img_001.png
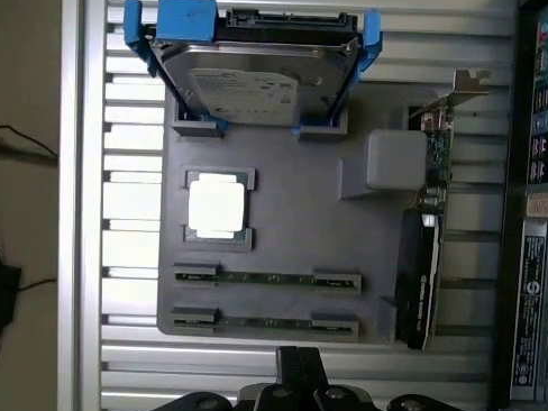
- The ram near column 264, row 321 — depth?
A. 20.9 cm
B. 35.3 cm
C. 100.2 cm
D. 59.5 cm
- B
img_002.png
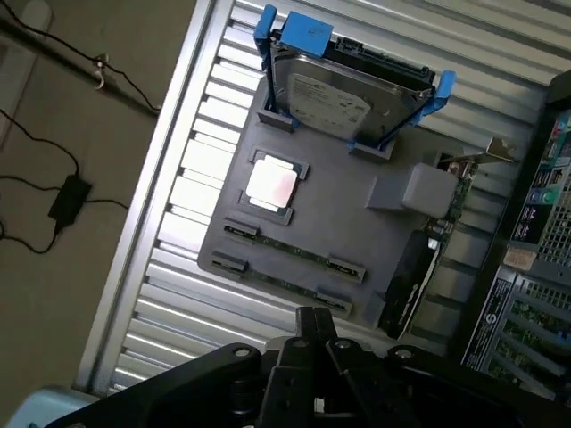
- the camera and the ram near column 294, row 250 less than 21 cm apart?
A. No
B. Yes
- A
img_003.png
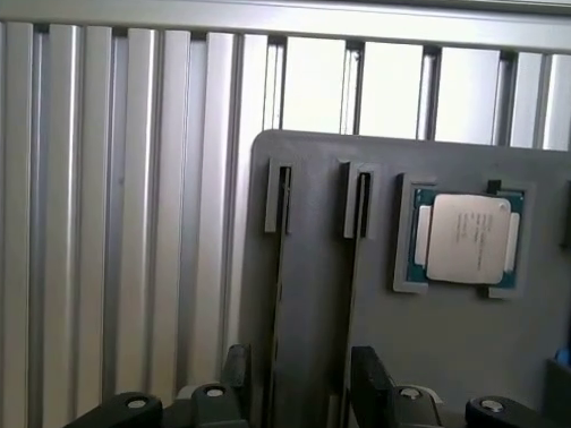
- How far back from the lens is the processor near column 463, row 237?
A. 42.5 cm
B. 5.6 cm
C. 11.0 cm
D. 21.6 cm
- D
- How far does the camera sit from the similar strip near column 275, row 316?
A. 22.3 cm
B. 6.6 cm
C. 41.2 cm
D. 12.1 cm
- A
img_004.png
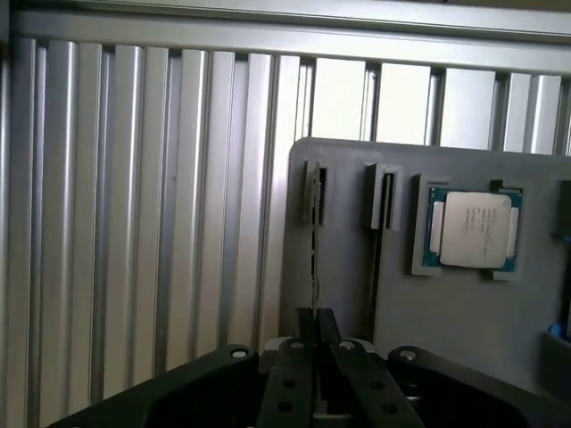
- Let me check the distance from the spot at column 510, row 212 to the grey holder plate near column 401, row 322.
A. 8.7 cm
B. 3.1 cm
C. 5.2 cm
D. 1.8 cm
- A
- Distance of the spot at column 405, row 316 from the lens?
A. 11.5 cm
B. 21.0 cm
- B
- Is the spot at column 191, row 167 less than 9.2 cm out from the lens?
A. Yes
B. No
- B
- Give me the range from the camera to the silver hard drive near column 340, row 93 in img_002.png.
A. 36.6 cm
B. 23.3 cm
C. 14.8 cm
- B
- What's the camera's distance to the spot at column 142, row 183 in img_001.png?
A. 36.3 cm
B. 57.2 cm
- A
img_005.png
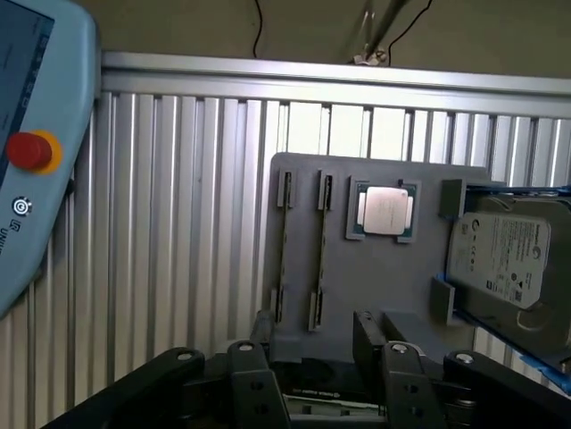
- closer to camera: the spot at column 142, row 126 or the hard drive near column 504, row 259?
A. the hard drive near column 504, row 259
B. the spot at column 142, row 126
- A
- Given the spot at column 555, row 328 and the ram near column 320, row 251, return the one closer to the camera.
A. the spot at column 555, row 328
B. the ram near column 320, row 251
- A
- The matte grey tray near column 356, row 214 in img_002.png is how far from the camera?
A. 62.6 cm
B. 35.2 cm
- B
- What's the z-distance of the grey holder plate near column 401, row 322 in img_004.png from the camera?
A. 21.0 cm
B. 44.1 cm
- A
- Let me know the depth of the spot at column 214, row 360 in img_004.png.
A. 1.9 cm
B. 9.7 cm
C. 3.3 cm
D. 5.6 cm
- B
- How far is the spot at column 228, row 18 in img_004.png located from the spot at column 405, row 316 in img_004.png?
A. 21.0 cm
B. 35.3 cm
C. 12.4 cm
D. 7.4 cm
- A
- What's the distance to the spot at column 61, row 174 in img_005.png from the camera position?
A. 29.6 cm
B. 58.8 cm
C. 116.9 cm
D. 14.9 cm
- A
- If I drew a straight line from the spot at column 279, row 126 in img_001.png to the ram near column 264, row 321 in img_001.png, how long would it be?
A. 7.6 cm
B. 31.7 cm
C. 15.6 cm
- C
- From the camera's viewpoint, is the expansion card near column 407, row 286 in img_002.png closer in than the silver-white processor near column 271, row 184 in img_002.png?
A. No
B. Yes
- B
